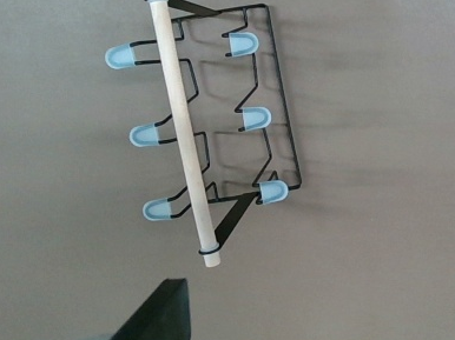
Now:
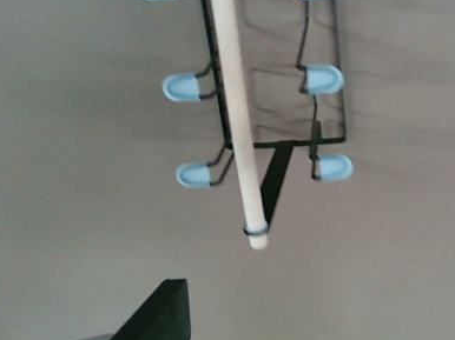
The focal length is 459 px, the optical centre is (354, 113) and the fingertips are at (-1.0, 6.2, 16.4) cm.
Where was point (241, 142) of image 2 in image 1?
[190, 170]
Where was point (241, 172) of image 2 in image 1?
[192, 197]
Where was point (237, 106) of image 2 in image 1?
[184, 139]
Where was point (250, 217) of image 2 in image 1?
[203, 238]
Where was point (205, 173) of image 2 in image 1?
[167, 207]
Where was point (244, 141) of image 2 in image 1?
[192, 169]
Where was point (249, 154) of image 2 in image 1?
[197, 180]
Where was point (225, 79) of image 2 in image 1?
[174, 119]
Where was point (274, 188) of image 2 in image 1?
[231, 224]
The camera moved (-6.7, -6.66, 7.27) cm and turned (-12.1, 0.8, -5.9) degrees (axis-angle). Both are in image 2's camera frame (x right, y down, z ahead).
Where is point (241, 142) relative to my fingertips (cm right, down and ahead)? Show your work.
In image 1: (190, 170)
Lens distortion: small
With the camera's turn undone = (190, 170) rotated by (12.1, -0.8, 5.9) degrees = (183, 55)
Parallax in y = 55 − 142 = -87 px
Pixels from centre = 55 − 113 = -58 px
Depth = (focal length × move down − pixels from centre × move ahead) / parallax = (459 × (-6.66) − (-58) × 7.27) / (-87) = (-3056.94 − (-421.66)) / (-87) = -2635.28 / (-87) = 30.3 cm
Right of the camera = (x − centre x) × depth / focal length = (241 − 354) × 30.3 / 459 = -7.5 cm
Down from the camera = (y − centre y) × depth / focal length = (142 − 113) × 30.3 / 459 = 1.9 cm
From the fingertips = (right, down, depth) − fingertips = (-7.5, 1.9, 30.3) − (-1.0, 6.2, 16.4) = (-6.5, -4.3, 13.9) cm
Is that point where the fingertips would close? no
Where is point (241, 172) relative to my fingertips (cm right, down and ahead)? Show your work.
In image 1: (192, 197)
Lens distortion: small
With the camera's turn undone = (192, 197) rotated by (12.1, -0.8, 5.9) degrees = (184, 82)
Parallax in y = 82 − 172 = -90 px
Pixels from centre = 82 − 113 = -31 px
Depth = (focal length × move down − pixels from centre × move ahead) / parallax = (459 × (-6.66) − (-31) × 7.27) / (-90) = (-3056.94 − (-225.37)) / (-90) = -2831.57 / (-90) = 31.5 cm
Right of the camera = (x − centre x) × depth / focal length = (241 − 354) × 31.5 / 459 = -7.8 cm
Down from the camera = (y − centre y) × depth / focal length = (172 − 113) × 31.5 / 459 = 4.0 cm
From the fingertips = (right, down, depth) − fingertips = (-7.8, 4.0, 31.5) − (-1.0, 6.2, 16.4) = (-6.8, -2.2, 15.1) cm
Is that point where the fingertips would close? no
